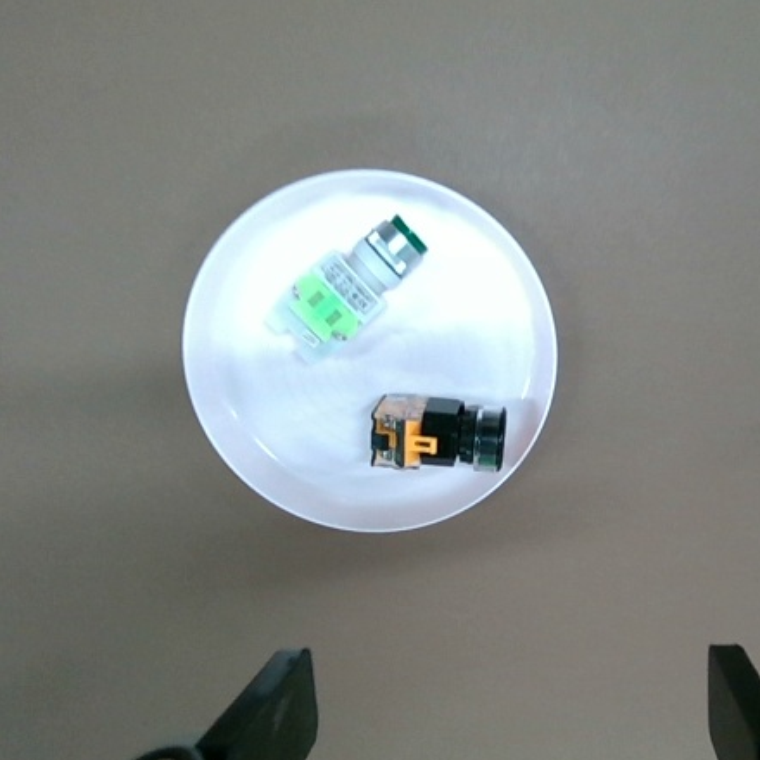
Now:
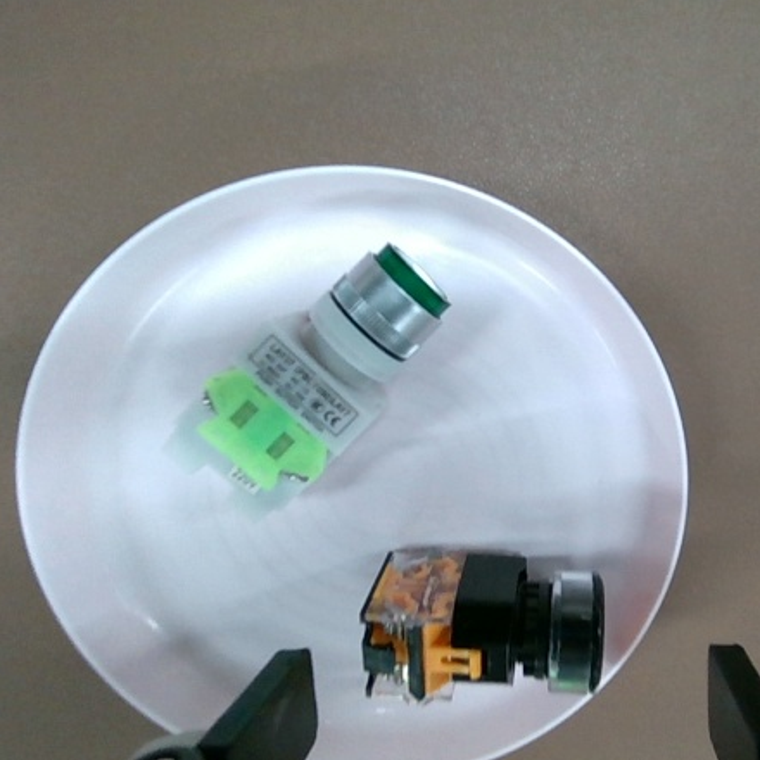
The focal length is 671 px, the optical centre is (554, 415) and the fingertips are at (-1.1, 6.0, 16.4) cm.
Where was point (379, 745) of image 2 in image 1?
[376, 507]
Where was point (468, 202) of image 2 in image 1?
[440, 195]
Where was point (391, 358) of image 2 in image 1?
[396, 275]
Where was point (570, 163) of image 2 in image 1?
[498, 177]
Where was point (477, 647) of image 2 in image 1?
[435, 436]
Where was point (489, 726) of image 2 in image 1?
[438, 499]
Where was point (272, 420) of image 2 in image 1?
[330, 303]
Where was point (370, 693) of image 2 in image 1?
[373, 463]
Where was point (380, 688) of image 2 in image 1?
[379, 461]
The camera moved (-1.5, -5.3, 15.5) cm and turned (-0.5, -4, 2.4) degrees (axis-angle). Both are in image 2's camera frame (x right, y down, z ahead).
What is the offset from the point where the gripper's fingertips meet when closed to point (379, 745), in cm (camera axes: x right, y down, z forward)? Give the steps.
In image 1: (376, 507)
Lens distortion: small
With the camera's turn undone = (376, 507) rotated by (0.5, 4, -2.4) degrees = (429, 506)
Disparity in y = 506 - 745 = -239 px
Pixels from centre = 506 - 415 = 91 px
Depth = (focal length × move down - pixels from centre × move ahead) / disparity = (671 × (-5.3) - 91 × 15.5) / (-239) = (-3556.3 - 1410.5) / (-239) = -4966.8 / (-239) = 20.8 cm
Right of the camera = (x - centre x) × depth / focal length = (379 - 554) × 20.8 / 671 = -5.4 cm
Down from the camera = (y - centre y) × depth / focal length = (745 - 415) × 20.8 / 671 = 10.2 cm
Offset = (right, down, depth) - fingertips = (-5.4, 10.2, 20.8) - (-1.1, 6.0, 16.4) = (-4.3, 4.2, 4.4) cm
Between the fingers? no
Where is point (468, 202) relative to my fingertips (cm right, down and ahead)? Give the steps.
In image 1: (440, 195)
Lens distortion: small, but the parallax is too slight for a reliable depth
Depth ≈ 17.6 cm
Right of the camera = (x - centre x) × depth / focal length = (468 - 554) × 17.6 / 671 = -2.3 cm
Down from the camera = (y - centre y) × depth / focal length = (202 - 415) × 17.6 / 671 = -5.6 cm
Offset = (right, down, depth) - fingertips = (-2.3, -5.6, 17.6) - (-1.1, 6.0, 16.4) = (-1.2, -11.6, 1.2) cm
Between the fingers? no
